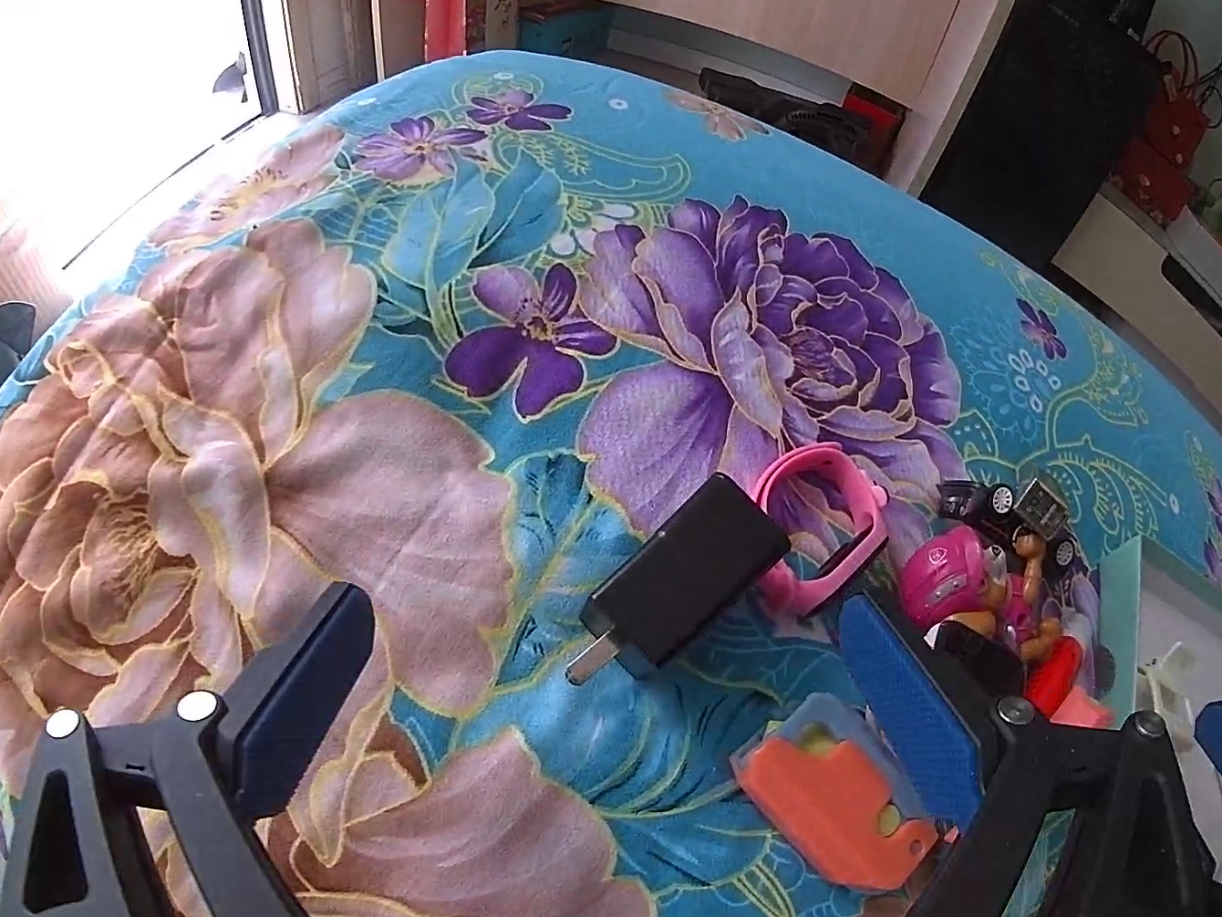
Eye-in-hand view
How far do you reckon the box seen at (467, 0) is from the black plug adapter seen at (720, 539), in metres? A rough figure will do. roughly 1.27 m
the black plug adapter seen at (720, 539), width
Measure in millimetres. roughly 25 mm
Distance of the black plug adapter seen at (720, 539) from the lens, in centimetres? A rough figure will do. roughly 14 cm
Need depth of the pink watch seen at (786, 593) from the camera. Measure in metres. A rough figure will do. roughly 0.16 m
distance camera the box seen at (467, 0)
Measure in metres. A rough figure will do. roughly 0.93 m
